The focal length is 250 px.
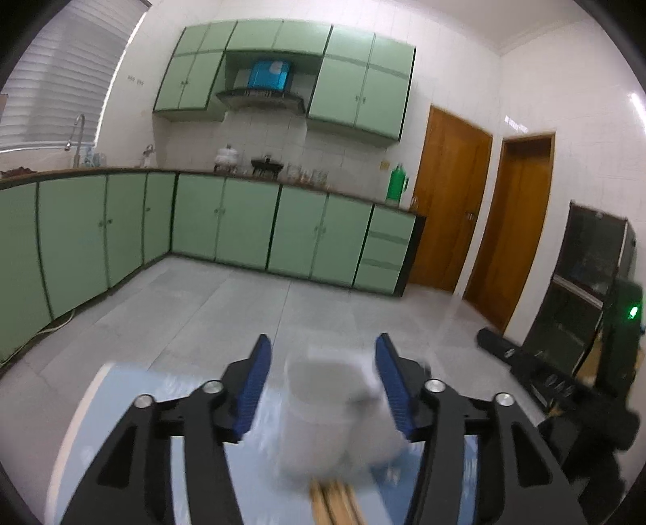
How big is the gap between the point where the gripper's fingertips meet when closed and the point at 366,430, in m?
0.121

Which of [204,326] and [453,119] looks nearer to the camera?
[204,326]

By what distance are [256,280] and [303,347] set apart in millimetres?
857

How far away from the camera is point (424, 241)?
8.280 feet

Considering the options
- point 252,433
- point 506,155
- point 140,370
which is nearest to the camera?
point 252,433

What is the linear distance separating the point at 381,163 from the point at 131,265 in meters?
2.366

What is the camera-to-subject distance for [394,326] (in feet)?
5.475

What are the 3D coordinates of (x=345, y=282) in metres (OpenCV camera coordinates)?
(0.185, 0.067, 2.081)

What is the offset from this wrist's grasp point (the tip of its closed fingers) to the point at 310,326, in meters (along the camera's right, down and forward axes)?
(-0.073, 0.277, 1.323)

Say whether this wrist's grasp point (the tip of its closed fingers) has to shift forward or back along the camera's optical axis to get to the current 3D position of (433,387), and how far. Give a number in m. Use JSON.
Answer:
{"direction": "back", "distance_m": 0.052}

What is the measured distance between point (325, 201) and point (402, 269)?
86.0cm

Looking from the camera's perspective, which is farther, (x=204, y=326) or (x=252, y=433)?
(x=204, y=326)

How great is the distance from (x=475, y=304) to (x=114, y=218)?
342.0 centimetres

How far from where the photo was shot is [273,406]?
28.4 cm

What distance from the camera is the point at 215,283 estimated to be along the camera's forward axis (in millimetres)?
1686

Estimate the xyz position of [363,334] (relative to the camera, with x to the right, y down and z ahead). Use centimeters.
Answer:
(25.4, 37.3, 149.3)

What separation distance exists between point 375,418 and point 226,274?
1.905m

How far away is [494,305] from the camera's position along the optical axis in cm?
218.1

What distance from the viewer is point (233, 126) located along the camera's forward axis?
6.801ft

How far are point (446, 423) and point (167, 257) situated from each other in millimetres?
2341

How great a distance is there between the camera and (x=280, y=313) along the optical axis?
152.4 centimetres

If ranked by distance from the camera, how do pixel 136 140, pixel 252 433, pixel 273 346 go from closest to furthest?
1. pixel 252 433
2. pixel 273 346
3. pixel 136 140

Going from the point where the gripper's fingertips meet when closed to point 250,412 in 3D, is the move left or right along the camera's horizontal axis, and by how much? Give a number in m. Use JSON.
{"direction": "left", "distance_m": 0.027}

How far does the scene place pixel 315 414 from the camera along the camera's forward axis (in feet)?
0.519

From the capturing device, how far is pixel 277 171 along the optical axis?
200.9 centimetres

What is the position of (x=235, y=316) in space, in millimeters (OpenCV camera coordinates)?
(-513, 243, 1371)

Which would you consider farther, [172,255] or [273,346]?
[172,255]
